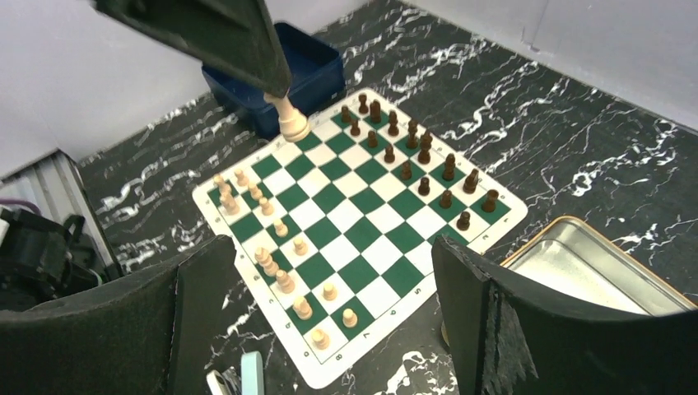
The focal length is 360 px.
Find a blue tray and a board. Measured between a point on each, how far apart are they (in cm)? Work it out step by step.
Blue tray: at (314, 59), depth ≈ 65.0 cm
Board: at (345, 202), depth ≈ 48.1 cm
Offset in the image plane ≈ 26.6 cm
Depth offset = 65.0 - 48.1 = 16.9 cm
Total distance = sqrt(offset in the image plane^2 + depth offset^2) = sqrt(26.6^2 + 16.9^2) = 31.5 cm
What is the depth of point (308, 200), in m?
0.491
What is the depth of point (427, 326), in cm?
38.2
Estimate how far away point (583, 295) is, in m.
0.379
